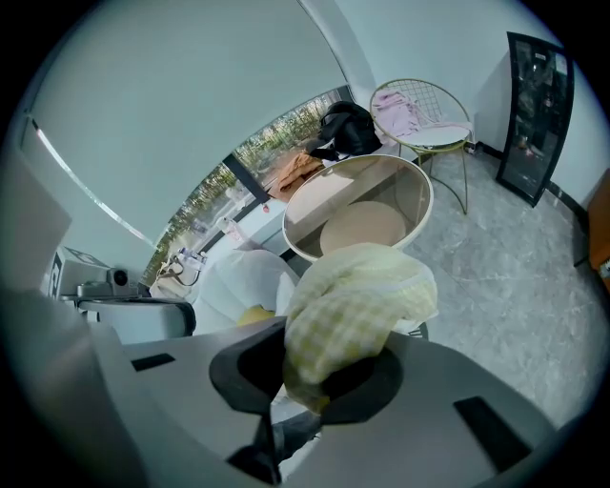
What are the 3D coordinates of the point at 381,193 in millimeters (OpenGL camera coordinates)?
(404, 292, -700)

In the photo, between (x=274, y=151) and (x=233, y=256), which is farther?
(x=274, y=151)

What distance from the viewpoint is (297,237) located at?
0.590 metres

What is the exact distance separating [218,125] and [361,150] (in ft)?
2.597

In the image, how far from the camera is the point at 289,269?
64.5cm

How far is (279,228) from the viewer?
0.901 m

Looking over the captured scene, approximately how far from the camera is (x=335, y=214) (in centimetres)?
85.5

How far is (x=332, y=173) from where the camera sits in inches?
29.68

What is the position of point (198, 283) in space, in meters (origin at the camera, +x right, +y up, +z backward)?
(-0.820, -0.277, -0.917)

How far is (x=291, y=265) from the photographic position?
3.723 ft

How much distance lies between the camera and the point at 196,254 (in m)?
0.948

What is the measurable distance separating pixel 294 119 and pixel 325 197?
2.399 ft

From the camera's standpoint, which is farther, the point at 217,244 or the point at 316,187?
the point at 217,244

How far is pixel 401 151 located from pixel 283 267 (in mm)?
1074

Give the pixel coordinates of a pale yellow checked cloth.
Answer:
(357, 306)

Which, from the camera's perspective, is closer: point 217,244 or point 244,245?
point 244,245

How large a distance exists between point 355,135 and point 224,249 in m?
1.099

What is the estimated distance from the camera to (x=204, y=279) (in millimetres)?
804
